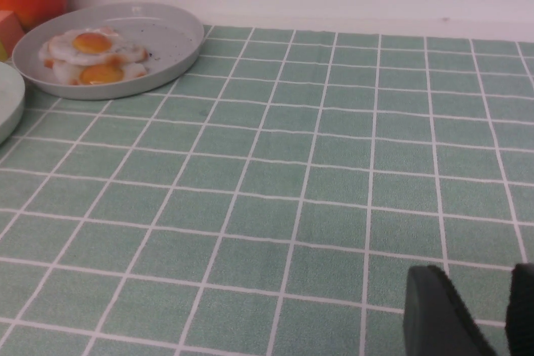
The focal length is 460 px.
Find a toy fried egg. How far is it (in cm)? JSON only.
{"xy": [87, 47], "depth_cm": 45.5}
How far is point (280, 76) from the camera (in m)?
0.453
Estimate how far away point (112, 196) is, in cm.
33.2
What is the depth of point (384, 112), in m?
0.405
